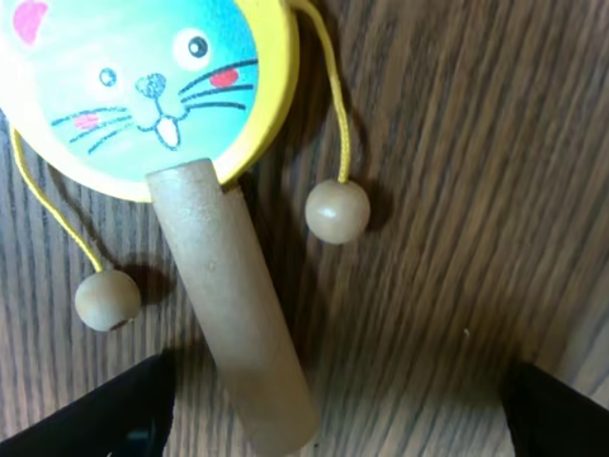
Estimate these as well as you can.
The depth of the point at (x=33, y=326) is 9.8 cm.
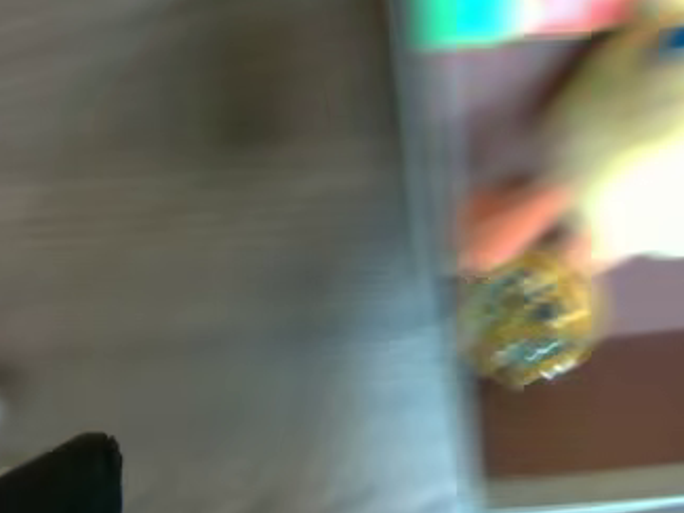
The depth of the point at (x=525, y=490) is 20.6 cm.
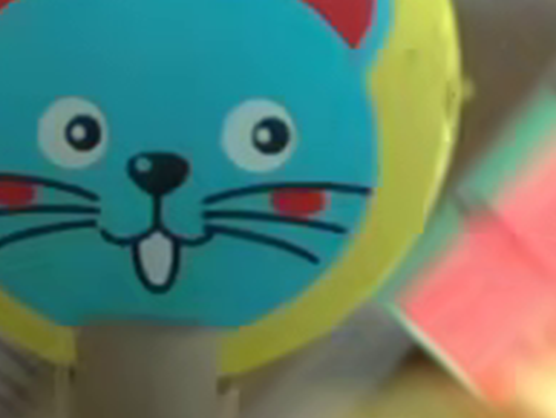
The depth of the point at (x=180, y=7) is 7.3 cm.
